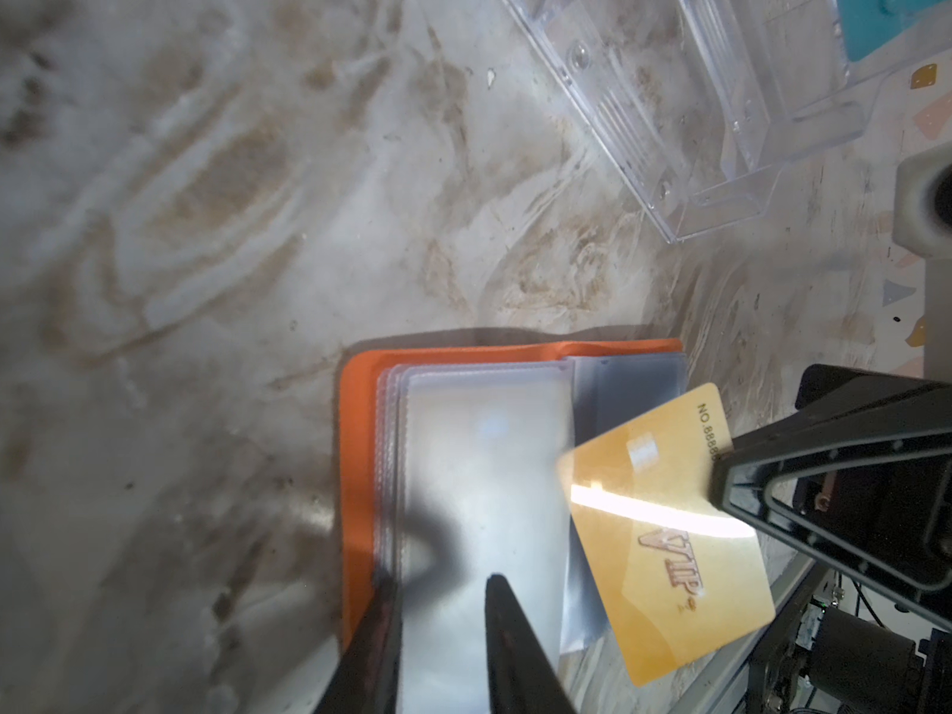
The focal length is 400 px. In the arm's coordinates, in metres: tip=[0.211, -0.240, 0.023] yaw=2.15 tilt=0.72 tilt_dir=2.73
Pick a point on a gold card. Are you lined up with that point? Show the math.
Gold card: pixel (673, 556)
Going straight down, the gripper lands at: (427, 597)
Gap right in the image ≈ 0.081 m
Gap up in the image ≈ -0.006 m, ignoring height (the point only appears above the landing spot because of the viewpoint)
Image right, in the arm's axes = (cos(yaw), sin(yaw)) = (cos(2.15), sin(2.15)) = (-0.547, 0.837)
Image up, in the arm's axes = (-sin(yaw), cos(yaw)) = (-0.837, -0.547)
Move = gap right × image right + gap up × image up = 0.081 × (-0.547, 0.837) + (-0.006) × (-0.837, -0.547) = (-0.039, 0.071) m
Target = tip + move = (0.211, -0.240) + (-0.039, 0.071) = (0.172, -0.169) m
Distance to move = √((-0.039)² + 0.071²) = 0.081 m
Lined up (within 0.02 m)? 0.081 ≥ 0.02, so no
